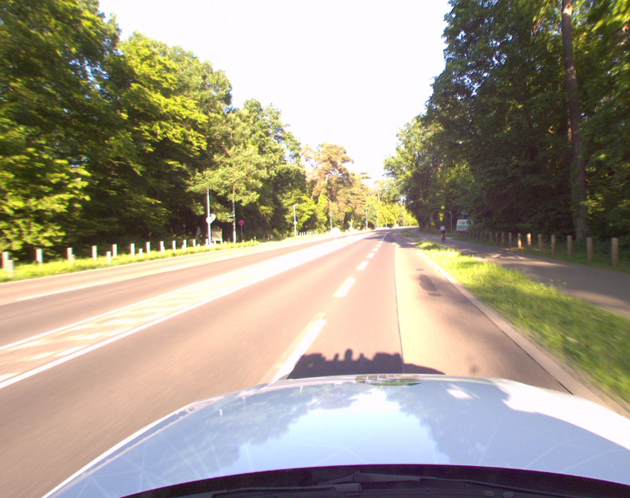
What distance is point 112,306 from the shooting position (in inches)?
353

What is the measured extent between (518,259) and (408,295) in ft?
29.3

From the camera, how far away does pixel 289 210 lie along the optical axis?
67723 millimetres

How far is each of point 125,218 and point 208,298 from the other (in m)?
28.1

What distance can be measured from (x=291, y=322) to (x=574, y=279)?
745cm

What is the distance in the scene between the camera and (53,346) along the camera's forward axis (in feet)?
20.1

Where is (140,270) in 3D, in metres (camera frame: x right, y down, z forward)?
(-6.41, 0.77, 16.42)

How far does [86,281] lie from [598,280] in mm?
14551

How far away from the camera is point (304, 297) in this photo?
28.9 ft

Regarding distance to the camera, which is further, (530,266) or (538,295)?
(530,266)

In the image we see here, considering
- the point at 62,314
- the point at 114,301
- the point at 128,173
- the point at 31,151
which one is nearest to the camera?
the point at 62,314

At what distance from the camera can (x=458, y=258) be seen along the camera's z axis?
16718 mm

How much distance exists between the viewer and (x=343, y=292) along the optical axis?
30.7ft

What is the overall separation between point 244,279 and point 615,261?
11.5 meters

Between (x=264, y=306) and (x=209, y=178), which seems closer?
(x=264, y=306)

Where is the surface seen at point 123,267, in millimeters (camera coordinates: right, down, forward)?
(-7898, 713, 18508)

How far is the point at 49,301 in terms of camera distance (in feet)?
32.2

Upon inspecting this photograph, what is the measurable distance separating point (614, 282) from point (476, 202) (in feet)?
74.5

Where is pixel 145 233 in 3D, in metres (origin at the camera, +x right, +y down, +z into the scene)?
(-14.86, -1.50, 38.87)

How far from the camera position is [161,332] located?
21.0ft

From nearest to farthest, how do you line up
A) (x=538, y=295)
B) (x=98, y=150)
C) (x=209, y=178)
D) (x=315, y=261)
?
(x=538, y=295)
(x=315, y=261)
(x=98, y=150)
(x=209, y=178)

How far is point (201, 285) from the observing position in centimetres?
1145

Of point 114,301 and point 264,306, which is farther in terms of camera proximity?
point 114,301
